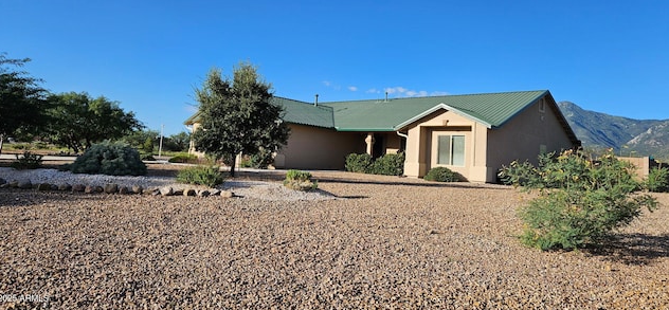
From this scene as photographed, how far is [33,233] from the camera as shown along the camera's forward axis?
18.0 ft

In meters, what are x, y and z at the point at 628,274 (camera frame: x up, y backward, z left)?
(-1.45, -5.28, -3.56)

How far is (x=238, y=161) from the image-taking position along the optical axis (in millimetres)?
23735

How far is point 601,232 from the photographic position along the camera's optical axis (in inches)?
235

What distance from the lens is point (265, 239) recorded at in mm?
5898

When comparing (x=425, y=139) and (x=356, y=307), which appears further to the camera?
(x=425, y=139)

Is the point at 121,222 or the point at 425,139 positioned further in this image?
the point at 425,139

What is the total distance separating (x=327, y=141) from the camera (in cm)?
2598

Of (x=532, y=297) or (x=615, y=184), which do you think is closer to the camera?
(x=532, y=297)

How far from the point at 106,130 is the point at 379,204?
2468 centimetres

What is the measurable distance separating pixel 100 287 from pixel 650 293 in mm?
5448

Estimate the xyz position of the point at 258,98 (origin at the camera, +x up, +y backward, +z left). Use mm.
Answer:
(1889, -14648, 2547)

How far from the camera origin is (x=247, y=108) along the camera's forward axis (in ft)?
47.1

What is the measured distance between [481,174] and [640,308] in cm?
1530

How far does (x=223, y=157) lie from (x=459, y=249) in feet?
35.2

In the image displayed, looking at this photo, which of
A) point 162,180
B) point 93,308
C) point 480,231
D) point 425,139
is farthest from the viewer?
point 425,139

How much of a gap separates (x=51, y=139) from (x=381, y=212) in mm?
28709

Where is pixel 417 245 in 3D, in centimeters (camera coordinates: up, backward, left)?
(-127, -608, -116)

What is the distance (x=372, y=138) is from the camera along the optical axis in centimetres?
2434

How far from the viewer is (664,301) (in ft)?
14.3

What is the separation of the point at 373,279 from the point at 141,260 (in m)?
2.48

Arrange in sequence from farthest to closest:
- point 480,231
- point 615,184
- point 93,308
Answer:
point 480,231 > point 615,184 > point 93,308

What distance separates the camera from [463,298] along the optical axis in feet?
13.4
